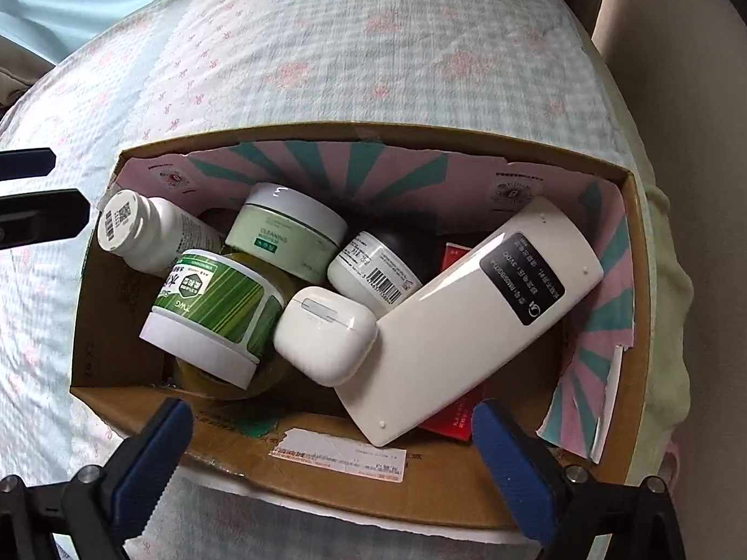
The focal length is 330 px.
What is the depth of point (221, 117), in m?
0.282
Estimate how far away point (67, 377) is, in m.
0.293
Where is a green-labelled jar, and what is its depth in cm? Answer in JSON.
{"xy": [215, 312], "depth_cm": 15.1}
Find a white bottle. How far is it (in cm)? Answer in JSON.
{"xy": [144, 236], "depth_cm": 16.7}
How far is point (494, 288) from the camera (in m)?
0.145
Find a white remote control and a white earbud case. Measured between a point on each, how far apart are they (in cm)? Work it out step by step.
White remote control: pixel (470, 328), depth: about 14.7 cm
White earbud case: pixel (326, 333), depth: about 15.8 cm
Gap across the image: about 6.8 cm
Depth gap = 15.8 - 14.7 = 1.1 cm
Total distance = sqrt(gap across the image^2 + depth gap^2) = sqrt(6.8^2 + 1.1^2) = 6.9 cm
